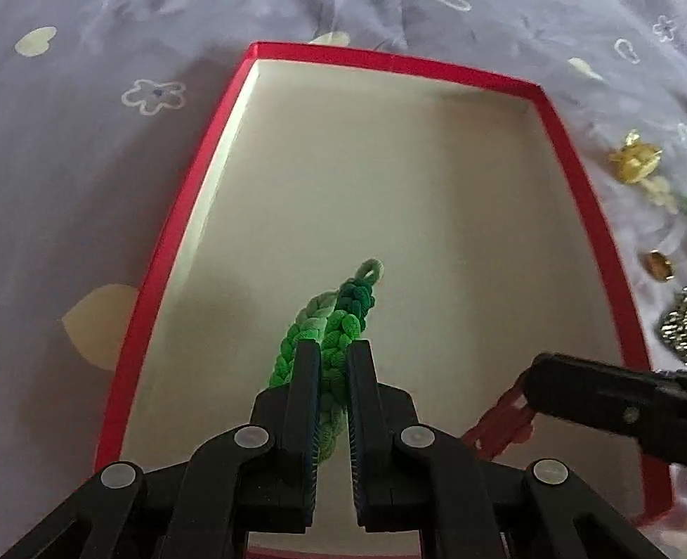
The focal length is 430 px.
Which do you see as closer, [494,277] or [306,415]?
[306,415]

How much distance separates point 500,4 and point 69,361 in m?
0.46

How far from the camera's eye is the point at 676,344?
0.637ft

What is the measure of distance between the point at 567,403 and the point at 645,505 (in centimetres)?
8.4

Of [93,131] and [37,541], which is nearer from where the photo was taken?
[37,541]

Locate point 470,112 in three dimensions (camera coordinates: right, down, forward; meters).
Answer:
(0.089, -0.114, 0.277)

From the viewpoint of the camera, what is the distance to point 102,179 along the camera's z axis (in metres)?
0.20

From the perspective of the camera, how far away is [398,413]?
0.09 metres

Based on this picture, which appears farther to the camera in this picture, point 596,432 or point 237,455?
point 596,432

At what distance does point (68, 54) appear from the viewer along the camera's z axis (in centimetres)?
24.0

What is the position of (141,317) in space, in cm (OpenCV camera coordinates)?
(-7.4, 1.5, 14.7)

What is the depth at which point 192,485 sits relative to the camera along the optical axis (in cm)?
6.6

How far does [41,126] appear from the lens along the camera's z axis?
206 mm

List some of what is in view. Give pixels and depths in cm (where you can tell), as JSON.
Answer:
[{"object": "green braided bracelet", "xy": [334, 326]}, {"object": "red box", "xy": [182, 217], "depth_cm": 17.8}]

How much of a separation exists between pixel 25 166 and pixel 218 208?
0.395 ft

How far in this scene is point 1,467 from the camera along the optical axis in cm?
11.5

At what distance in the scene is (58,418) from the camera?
134 millimetres

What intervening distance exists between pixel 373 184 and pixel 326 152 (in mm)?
35
